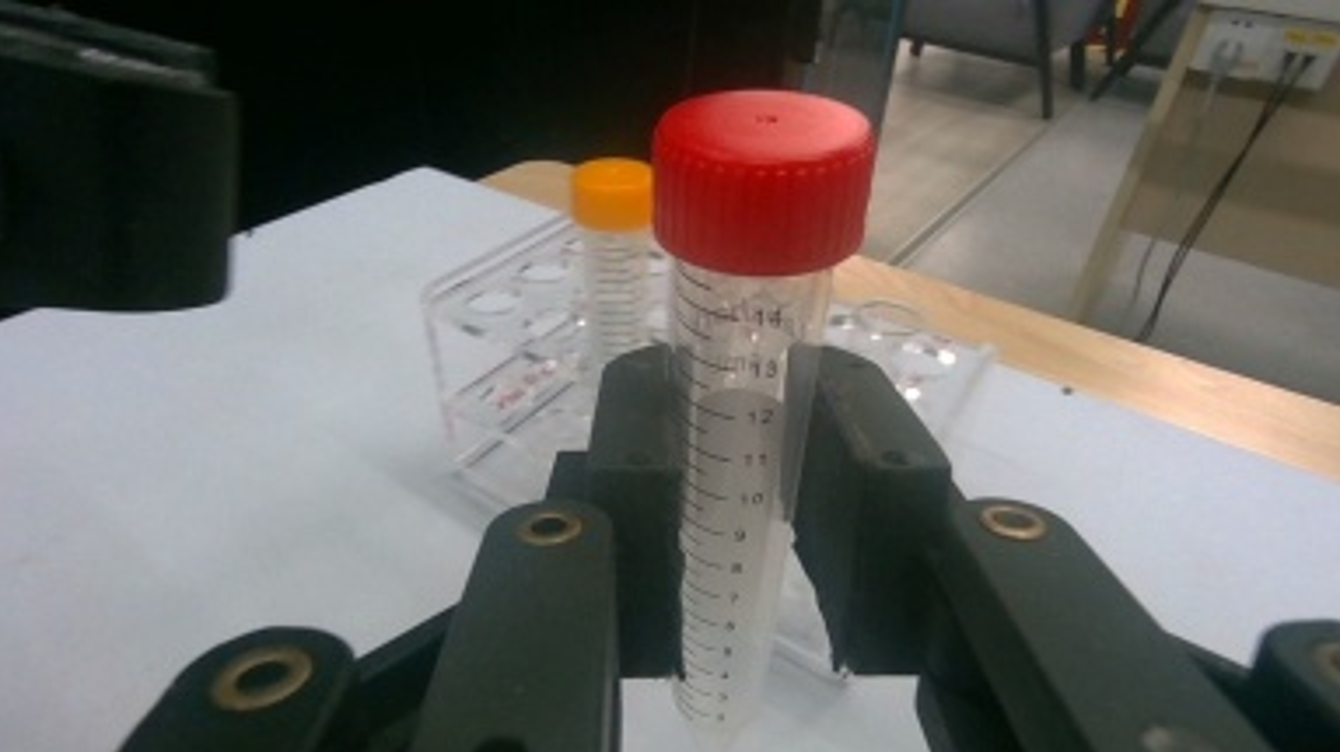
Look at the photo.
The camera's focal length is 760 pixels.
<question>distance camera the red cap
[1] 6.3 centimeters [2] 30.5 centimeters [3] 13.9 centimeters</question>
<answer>1</answer>
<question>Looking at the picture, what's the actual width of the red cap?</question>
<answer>1.9 centimeters</answer>
